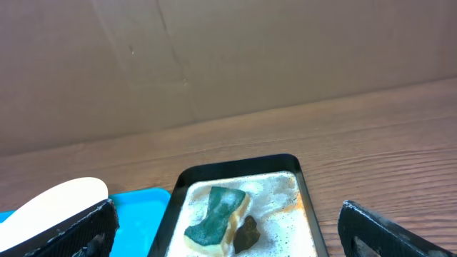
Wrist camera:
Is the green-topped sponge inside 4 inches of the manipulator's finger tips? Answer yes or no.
No.

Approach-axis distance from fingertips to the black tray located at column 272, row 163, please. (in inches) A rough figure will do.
~9 inches.

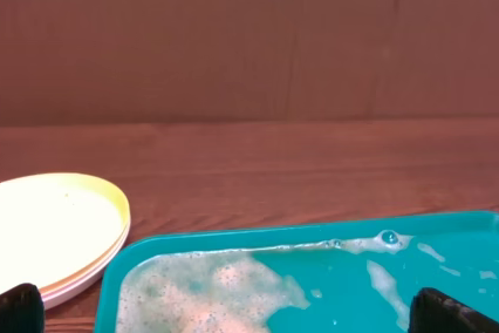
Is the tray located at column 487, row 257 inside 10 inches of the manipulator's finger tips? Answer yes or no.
No.

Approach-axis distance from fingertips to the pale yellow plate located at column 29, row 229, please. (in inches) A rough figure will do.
~9 inches.

